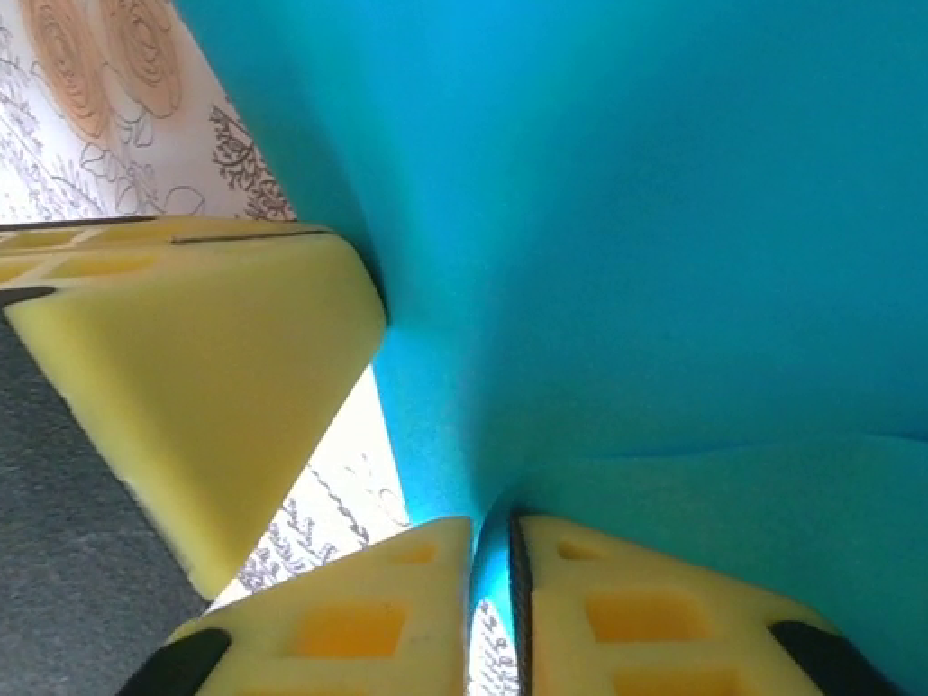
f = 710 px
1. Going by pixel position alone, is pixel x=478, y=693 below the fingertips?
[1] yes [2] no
1
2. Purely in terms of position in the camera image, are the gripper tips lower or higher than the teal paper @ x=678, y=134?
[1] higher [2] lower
2
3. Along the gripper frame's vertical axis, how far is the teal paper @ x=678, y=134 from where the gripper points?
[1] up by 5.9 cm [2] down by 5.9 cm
1
